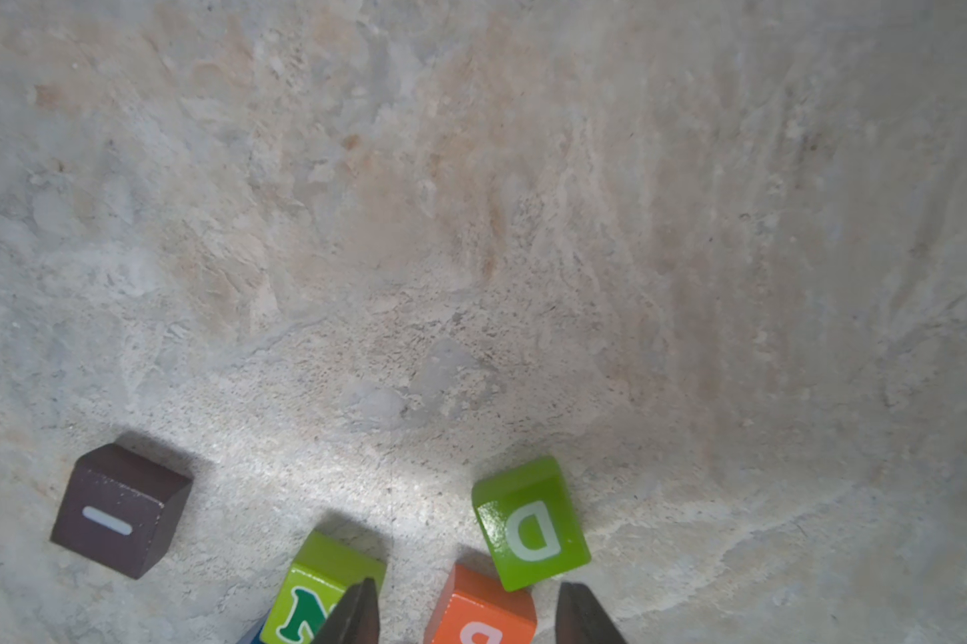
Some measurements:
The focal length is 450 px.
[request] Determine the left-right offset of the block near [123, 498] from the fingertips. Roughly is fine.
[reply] 11 centimetres left.
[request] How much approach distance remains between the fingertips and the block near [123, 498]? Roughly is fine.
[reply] 4 centimetres.
